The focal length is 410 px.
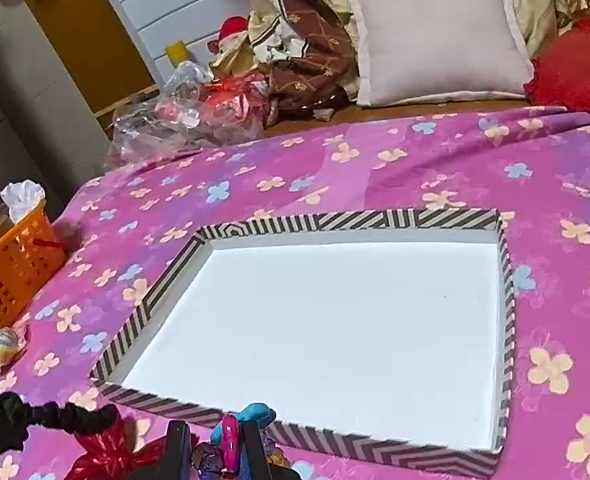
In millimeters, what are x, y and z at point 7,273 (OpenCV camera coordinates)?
(-449, 35, 539)

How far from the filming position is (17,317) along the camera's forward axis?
54.6cm

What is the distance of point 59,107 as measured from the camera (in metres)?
1.46

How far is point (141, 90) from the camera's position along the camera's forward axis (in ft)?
4.32

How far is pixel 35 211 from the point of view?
0.58 metres

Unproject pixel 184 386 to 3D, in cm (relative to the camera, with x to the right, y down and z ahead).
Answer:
(-9.2, 12.2, 32.1)

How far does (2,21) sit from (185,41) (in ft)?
2.90

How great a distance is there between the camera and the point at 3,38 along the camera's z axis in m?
1.29

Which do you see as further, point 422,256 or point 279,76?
point 279,76

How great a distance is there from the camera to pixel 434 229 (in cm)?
37.3

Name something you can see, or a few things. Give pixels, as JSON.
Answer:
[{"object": "colourful bead bracelet", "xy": [225, 445]}]

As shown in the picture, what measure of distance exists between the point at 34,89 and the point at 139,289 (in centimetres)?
149.2

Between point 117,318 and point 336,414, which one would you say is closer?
point 336,414

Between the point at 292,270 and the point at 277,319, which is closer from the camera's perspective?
the point at 277,319

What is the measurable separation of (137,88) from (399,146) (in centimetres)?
108.2

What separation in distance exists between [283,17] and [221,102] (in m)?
0.27

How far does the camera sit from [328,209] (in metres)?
0.47

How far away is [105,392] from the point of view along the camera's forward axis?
0.32m
